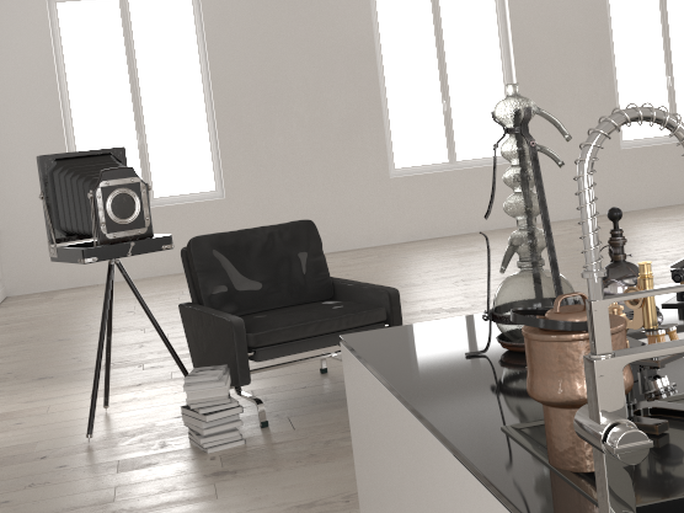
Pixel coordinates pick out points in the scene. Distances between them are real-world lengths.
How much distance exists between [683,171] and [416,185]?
145 inches

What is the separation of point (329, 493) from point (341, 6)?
962 cm

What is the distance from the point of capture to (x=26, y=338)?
9.59m

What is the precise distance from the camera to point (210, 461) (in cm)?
520

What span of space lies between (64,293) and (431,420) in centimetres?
1092

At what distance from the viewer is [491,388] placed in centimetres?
234

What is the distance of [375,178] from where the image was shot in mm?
13529

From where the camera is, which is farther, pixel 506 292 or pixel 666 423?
pixel 506 292

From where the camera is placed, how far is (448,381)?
245 centimetres

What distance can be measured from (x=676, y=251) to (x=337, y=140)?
4836mm

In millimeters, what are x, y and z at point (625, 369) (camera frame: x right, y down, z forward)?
(453, 181, 1722)

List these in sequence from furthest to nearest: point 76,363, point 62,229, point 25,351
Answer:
point 25,351
point 76,363
point 62,229

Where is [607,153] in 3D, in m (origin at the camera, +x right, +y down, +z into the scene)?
(3.47, -1.35, 14.02)

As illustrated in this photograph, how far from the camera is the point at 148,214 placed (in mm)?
5928

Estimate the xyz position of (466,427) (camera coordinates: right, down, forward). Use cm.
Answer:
(24, 32, 207)

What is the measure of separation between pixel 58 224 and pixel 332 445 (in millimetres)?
2083

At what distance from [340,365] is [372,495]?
156 inches

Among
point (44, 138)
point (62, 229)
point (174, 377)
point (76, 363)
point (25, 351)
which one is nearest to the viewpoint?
point (62, 229)

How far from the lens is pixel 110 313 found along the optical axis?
6207mm

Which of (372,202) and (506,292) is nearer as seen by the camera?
(506,292)

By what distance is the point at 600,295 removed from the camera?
1355 millimetres

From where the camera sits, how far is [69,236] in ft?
20.2

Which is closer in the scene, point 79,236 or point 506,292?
point 506,292
